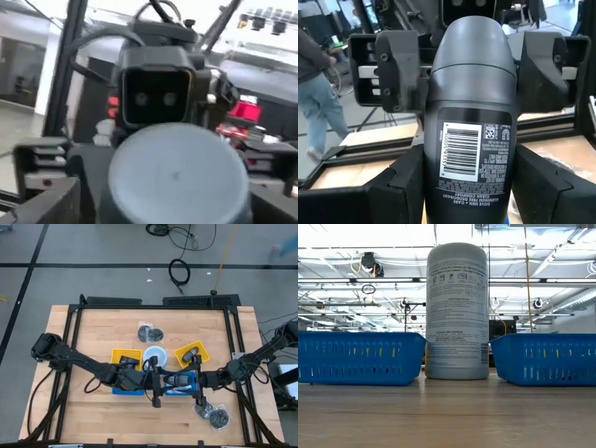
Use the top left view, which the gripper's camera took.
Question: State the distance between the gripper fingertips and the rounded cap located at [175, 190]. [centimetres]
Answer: 3.8 cm

